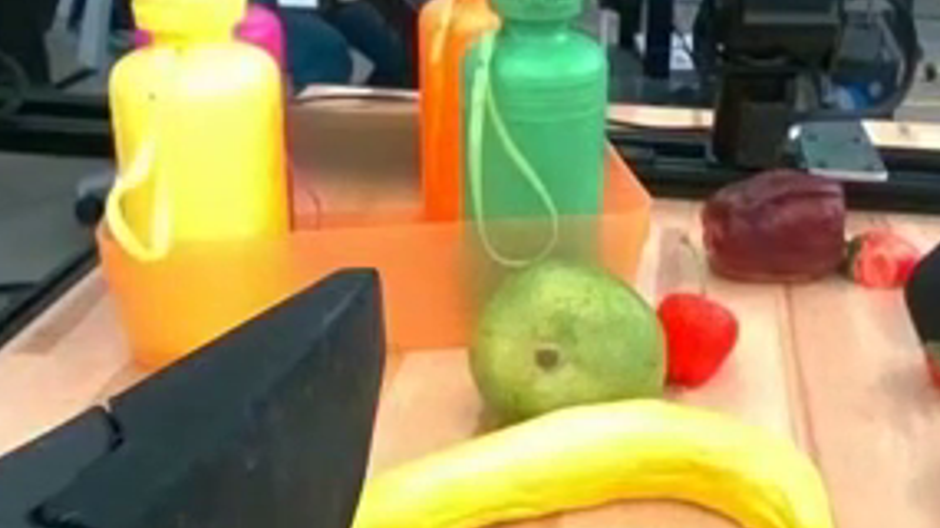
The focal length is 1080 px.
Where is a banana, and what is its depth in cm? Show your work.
Position in the image: (592, 457)
Endpoints: (390, 471), (825, 494)
Apparent span = sqrt((825 - 390)^2 + (494 - 471)^2) = 436 px
Real span: about 15.5 cm
Depth = focal length * real span / apparent span = 1080 * 15.5 / 436 = 38.4 cm
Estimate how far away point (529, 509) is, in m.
0.393
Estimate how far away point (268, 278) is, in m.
0.473
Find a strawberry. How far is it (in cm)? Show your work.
Position in the image: (700, 328)
Endpoints: (697, 295), (697, 384)
Apparent span = 384 - 295 = 89 px
Real span: about 4.0 cm
Depth = focal length * real span / apparent span = 1080 * 4.0 / 89 = 48.5 cm
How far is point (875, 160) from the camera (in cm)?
70.9
